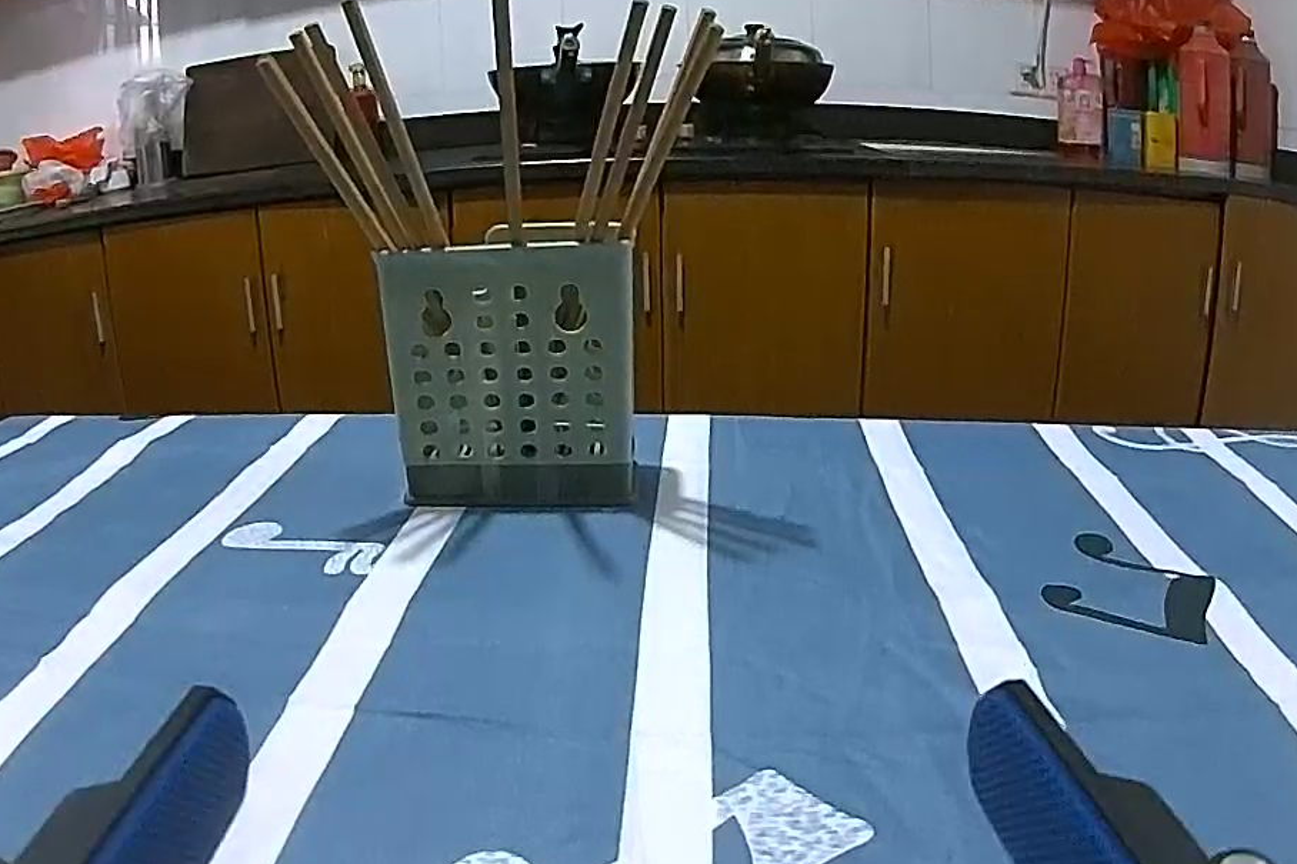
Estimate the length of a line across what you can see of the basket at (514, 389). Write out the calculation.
Actual span: about 12.7 cm
Edge pixels: (390, 368), (633, 364)
Apparent span = sqrt((633 - 390)^2 + (368 - 364)^2) = 243 px
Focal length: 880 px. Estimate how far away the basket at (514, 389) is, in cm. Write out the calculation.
Distance = focal length * actual span / apparent span = 880 * 12.7 / 243 = 46.0 cm
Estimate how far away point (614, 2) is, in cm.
187.6
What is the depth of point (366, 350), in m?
1.61
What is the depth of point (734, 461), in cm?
52.6
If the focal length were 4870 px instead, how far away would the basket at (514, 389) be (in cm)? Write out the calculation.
Distance = focal length * actual span / apparent span = 4870 * 12.7 / 243 = 254.5 cm
